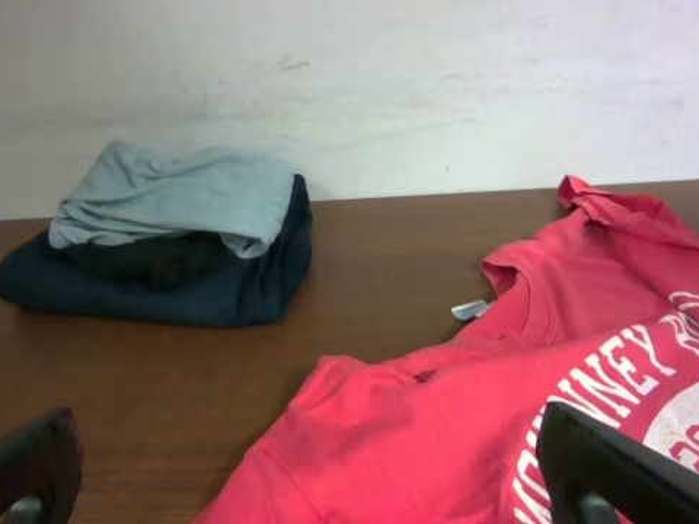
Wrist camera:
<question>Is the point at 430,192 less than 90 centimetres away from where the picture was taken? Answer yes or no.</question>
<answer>yes</answer>
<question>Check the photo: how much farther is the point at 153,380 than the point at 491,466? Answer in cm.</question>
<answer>In this image, the point at 153,380 is behind the point at 491,466 by roughly 7.5 centimetres.</answer>
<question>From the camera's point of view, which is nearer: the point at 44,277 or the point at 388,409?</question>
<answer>Comparing the point at 44,277 and the point at 388,409, the smaller distance from the camera belongs to the point at 388,409.</answer>
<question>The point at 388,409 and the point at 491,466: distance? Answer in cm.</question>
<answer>Measured in 3D, the distance from the point at 388,409 to the point at 491,466 is 6.5 centimetres.</answer>
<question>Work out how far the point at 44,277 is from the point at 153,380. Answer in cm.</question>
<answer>The Euclidean distance from the point at 44,277 to the point at 153,380 measures 15.8 centimetres.</answer>
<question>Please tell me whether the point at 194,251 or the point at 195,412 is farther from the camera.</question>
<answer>Measured from the camera, the farther of the point at 194,251 and the point at 195,412 is the point at 194,251.</answer>
